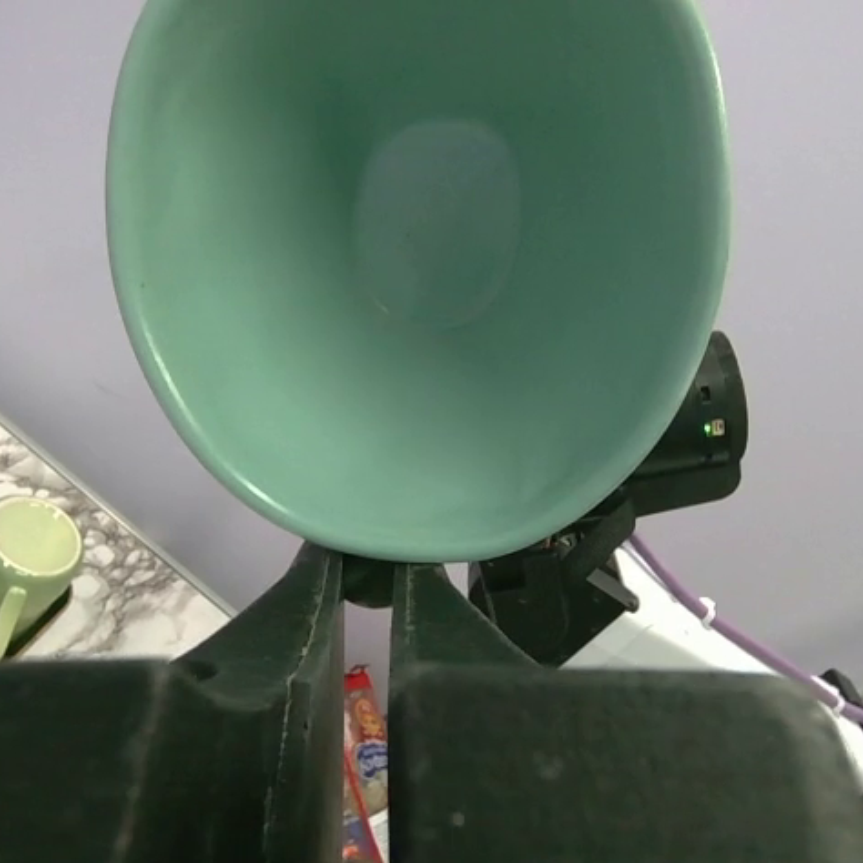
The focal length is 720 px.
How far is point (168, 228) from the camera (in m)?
0.122
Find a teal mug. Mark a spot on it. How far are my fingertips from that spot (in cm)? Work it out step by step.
Where the fingertips would meet: pixel (376, 535), depth ~ 14.9 cm
Teal mug: pixel (416, 232), depth ~ 15.2 cm
Forward = object depth - fingertip depth = 15.2 - 14.9 = 0.3 cm
Right of the fingertips ~ 0.8 cm
Down from the fingertips ~ -6.4 cm
Total distance = sqrt(forward**2 + right**2 + down**2) = sqrt(0.3**2 + 0.8**2 + (-6.4)**2) = 6.5 cm
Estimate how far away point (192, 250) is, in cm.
12.7
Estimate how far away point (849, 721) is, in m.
0.377
